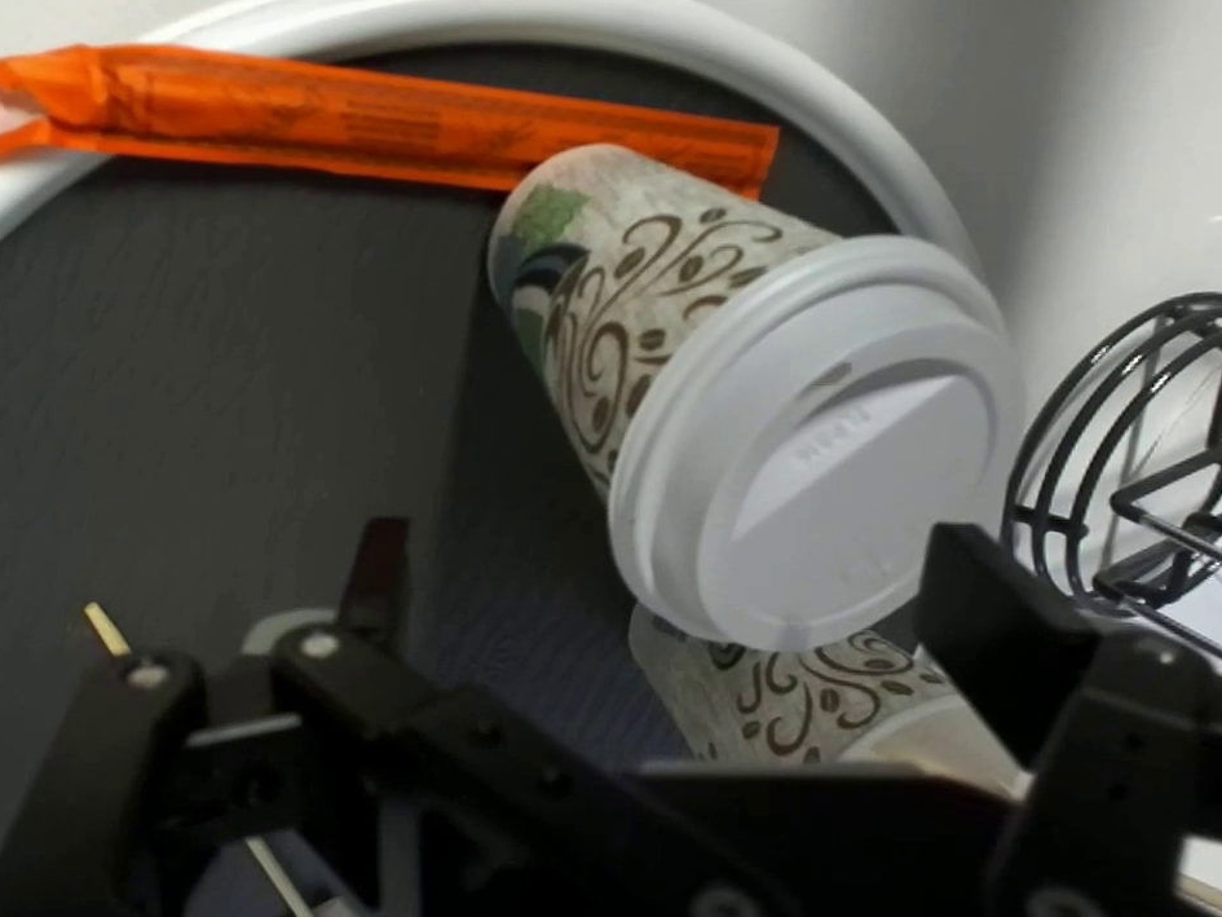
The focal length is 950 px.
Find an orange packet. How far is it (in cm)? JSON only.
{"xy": [144, 100], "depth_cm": 21.4}
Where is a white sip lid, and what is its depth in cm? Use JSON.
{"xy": [821, 440], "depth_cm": 17.3}
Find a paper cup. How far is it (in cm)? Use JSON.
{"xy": [775, 365], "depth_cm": 16.5}
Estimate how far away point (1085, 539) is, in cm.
43.9
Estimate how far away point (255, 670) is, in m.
0.117
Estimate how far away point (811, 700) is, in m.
0.270
